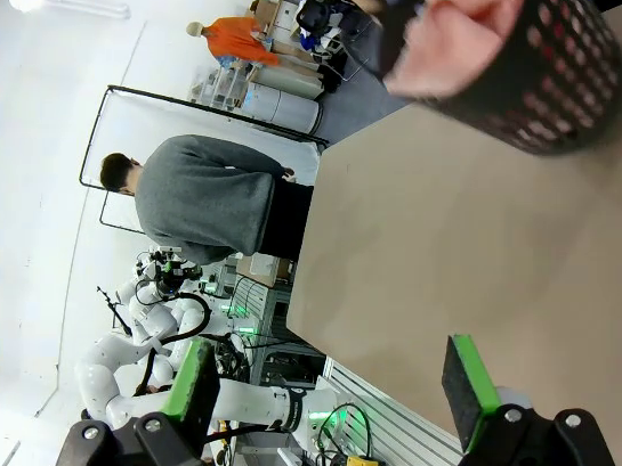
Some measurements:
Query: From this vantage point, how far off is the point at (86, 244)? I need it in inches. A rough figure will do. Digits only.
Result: 138
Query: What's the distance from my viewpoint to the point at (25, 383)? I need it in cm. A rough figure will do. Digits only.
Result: 331
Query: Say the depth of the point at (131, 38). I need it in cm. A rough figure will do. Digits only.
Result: 346
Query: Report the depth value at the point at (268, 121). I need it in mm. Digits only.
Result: 3892
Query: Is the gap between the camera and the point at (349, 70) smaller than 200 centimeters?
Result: no
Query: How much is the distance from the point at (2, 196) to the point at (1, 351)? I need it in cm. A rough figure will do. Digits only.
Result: 154
